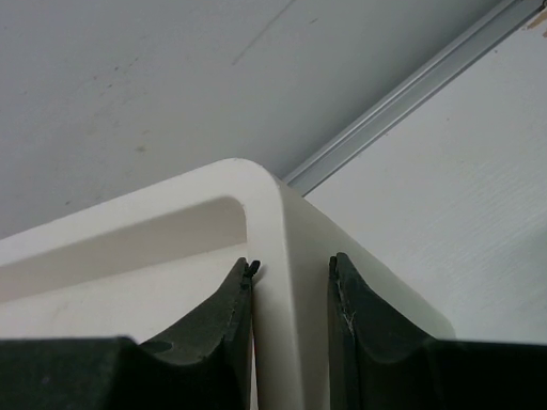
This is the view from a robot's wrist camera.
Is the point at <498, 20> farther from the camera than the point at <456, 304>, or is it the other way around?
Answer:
It's the point at <498, 20>.
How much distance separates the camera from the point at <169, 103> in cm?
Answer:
I'd say 41.4 centimetres.
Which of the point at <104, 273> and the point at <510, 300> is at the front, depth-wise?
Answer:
The point at <104, 273> is the nearer one.
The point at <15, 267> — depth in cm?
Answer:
Somewhere near 22.9 centimetres.
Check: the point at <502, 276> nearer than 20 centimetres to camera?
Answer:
No
